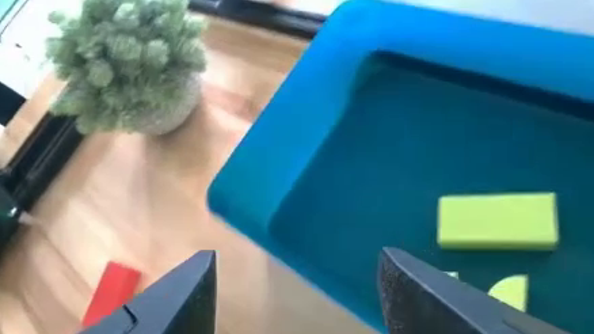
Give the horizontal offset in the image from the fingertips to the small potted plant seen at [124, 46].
left 11.4 centimeters
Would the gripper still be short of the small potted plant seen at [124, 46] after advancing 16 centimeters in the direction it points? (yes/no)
yes
